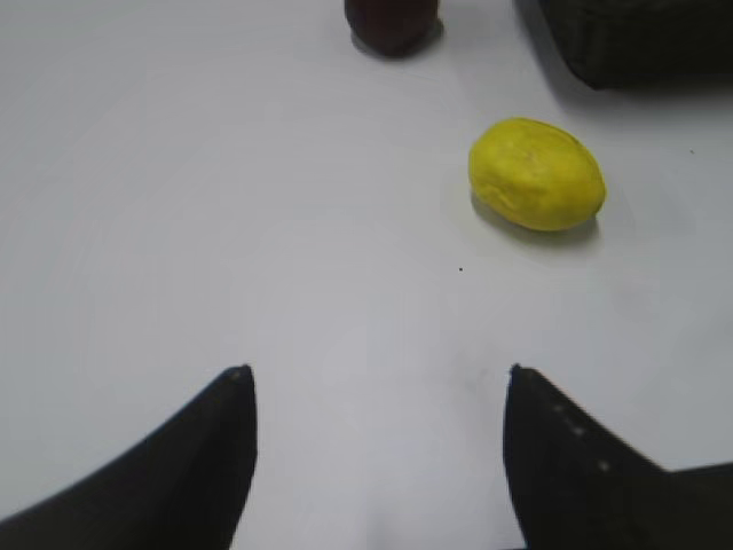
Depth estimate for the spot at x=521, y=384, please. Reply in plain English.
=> Seen from the camera, the spot at x=521, y=384 lies at a depth of 11 cm.
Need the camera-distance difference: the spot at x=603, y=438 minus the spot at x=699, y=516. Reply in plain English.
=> The difference in camera distance, the spot at x=603, y=438 minus the spot at x=699, y=516, is 2 cm.
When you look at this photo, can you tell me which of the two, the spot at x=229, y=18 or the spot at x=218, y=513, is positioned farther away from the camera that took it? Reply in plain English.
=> Of the spot at x=229, y=18 and the spot at x=218, y=513, the one farther from the camera is the spot at x=229, y=18.
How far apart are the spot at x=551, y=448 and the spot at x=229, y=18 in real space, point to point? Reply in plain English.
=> The straight-line distance between the spot at x=551, y=448 and the spot at x=229, y=18 is 43 cm.
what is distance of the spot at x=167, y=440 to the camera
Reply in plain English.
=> The estimated depth of the spot at x=167, y=440 from the camera is 9 cm.
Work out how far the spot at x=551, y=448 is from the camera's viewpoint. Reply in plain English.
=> The distance from the camera to the spot at x=551, y=448 is 9 cm.
